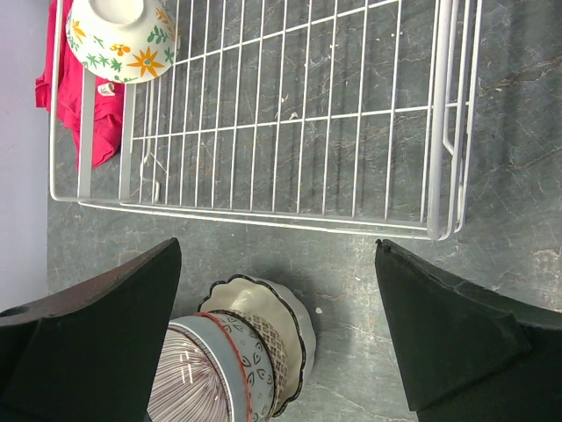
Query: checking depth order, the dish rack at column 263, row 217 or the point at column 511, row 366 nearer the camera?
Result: The point at column 511, row 366
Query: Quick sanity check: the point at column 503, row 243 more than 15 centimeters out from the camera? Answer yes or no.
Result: Yes
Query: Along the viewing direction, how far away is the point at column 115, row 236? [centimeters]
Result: Approximately 55.7 centimeters
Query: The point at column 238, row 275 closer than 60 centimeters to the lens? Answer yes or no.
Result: Yes
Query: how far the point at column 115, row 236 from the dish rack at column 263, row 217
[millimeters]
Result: Approximately 307 millimeters
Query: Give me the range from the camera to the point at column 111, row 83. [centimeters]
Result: Approximately 50.9 centimeters
